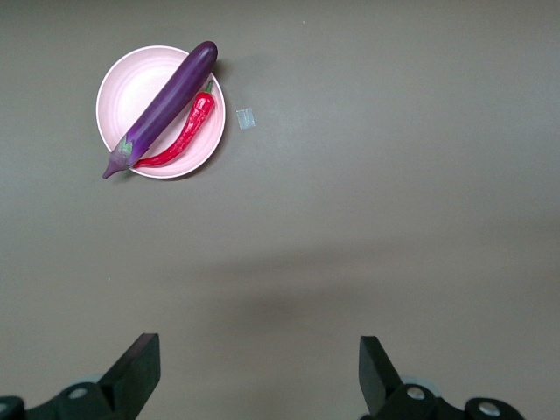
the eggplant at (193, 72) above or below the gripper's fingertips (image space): above
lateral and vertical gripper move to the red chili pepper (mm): 108 to the left, 199 up
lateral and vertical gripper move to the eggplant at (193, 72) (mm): 117 to the left, 236 up
